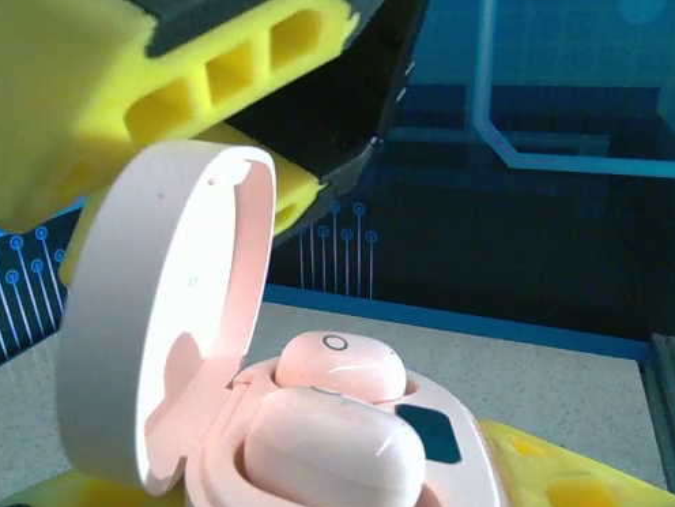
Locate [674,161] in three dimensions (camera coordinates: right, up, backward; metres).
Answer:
(0.369, 0.100, -0.574)

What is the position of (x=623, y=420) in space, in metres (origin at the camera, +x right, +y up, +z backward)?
(0.276, -0.161, -0.503)

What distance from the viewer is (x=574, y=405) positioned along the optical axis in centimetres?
52.6

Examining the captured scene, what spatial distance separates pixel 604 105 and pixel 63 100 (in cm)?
63.0

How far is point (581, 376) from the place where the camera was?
22.43 inches

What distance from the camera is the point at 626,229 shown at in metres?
0.614

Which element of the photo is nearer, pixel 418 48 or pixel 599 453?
pixel 599 453

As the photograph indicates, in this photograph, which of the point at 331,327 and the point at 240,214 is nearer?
the point at 240,214

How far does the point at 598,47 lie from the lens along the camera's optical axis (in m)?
0.565

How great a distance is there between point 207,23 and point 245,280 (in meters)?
0.040

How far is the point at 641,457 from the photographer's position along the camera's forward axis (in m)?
0.457

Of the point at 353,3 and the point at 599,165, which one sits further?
the point at 599,165

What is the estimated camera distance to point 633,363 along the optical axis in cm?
59.2

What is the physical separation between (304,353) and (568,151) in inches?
24.05

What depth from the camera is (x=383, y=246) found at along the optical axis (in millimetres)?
739

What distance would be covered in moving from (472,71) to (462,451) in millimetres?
621

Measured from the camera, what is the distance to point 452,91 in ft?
2.087
